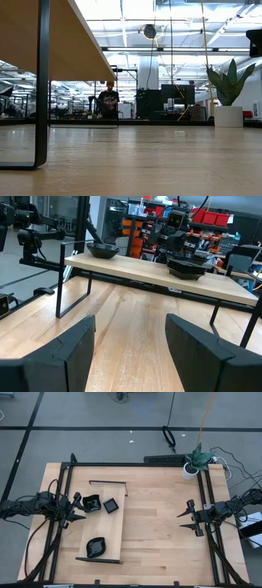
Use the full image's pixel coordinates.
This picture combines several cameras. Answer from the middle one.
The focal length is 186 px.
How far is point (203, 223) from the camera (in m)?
2.087
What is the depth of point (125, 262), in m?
0.469
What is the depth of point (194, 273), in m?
0.386
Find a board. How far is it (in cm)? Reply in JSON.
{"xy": [156, 271], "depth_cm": 42.1}
